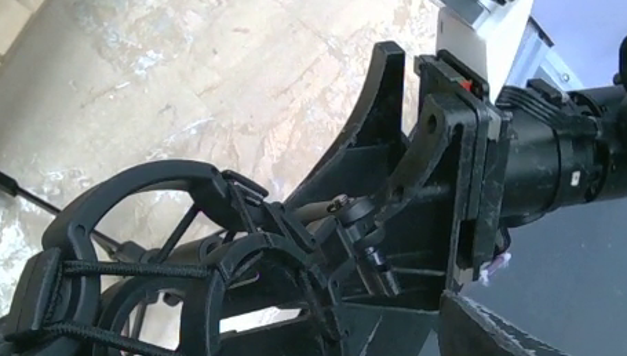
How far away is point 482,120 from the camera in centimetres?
22.8

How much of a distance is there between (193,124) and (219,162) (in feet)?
0.122

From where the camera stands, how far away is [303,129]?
54.1 cm

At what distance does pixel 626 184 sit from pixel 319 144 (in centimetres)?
30.8

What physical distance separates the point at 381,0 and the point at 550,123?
1.306 ft

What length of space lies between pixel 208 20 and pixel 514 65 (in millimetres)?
380

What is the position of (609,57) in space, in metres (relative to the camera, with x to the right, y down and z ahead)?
(0.359, -0.146, 0.733)

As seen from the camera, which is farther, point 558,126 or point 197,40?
point 197,40

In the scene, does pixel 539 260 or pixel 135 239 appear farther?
pixel 539 260

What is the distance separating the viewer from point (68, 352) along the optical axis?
0.416 ft

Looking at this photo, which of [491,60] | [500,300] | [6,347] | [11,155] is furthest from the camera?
[500,300]

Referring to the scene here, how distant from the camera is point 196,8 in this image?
0.517 meters

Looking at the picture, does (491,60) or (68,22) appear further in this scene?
(68,22)

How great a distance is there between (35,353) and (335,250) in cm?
15.1

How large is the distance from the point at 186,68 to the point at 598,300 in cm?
51.9

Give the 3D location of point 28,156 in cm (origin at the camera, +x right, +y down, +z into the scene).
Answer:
(-20.4, -1.5, 41.5)

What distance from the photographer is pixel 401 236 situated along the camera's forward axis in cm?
25.2

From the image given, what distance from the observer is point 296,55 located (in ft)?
1.831

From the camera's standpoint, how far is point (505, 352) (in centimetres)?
10.2

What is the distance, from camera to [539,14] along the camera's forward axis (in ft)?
2.424

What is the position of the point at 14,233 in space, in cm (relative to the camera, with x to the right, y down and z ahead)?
(-20.6, 3.8, 39.7)

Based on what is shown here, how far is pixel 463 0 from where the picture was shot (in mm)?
233

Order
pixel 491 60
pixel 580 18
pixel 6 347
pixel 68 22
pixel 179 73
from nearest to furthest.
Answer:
pixel 6 347 → pixel 491 60 → pixel 68 22 → pixel 179 73 → pixel 580 18
